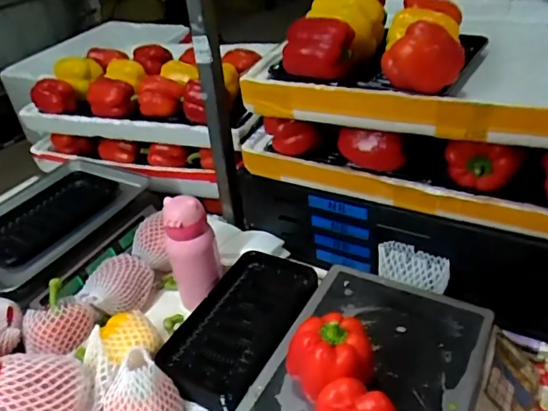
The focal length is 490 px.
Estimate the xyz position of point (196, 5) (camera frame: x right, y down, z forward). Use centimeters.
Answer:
(-11.2, -29.1, 71.0)

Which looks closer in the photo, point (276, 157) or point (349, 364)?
point (349, 364)

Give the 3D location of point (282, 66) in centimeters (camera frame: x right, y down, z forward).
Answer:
(1.2, -19.3, 67.6)

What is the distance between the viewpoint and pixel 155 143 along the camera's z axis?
3.370 ft

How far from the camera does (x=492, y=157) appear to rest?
612 millimetres

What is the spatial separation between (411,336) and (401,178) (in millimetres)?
219

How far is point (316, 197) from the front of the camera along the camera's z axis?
2.482 ft

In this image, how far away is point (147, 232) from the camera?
2.873 feet

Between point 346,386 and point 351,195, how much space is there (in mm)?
327

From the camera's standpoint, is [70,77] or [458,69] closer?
[458,69]

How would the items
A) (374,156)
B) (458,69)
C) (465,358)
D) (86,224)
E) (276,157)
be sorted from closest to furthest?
(465,358) < (458,69) < (374,156) < (276,157) < (86,224)

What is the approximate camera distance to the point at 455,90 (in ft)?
2.00

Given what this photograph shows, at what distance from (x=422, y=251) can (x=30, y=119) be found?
911 millimetres

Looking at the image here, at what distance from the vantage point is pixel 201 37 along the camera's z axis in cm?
72.8

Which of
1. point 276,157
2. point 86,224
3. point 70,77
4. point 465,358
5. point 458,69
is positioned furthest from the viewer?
point 70,77

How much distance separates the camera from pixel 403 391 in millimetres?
536

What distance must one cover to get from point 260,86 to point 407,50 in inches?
7.67

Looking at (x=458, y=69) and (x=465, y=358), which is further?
(x=458, y=69)

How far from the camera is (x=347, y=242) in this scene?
0.78 metres

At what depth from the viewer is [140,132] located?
1.01 m

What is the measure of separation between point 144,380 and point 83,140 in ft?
2.37

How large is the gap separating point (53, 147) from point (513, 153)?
1.00 meters

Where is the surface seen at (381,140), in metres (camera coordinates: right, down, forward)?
(0.147, -0.088, 0.664)
